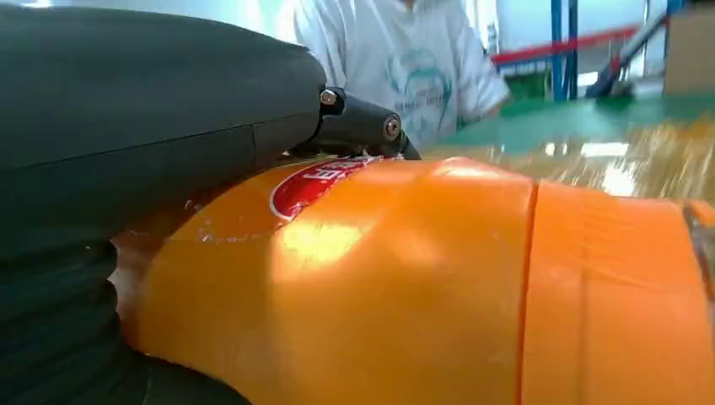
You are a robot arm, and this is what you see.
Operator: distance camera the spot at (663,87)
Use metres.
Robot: About 0.513 m
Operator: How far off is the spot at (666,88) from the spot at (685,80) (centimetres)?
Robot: About 2.1 cm
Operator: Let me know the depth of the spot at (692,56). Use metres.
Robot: About 0.481 m
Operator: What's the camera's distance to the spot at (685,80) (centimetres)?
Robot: About 49.5 cm
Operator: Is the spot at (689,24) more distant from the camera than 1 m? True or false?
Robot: False
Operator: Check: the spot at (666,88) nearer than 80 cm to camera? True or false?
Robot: True
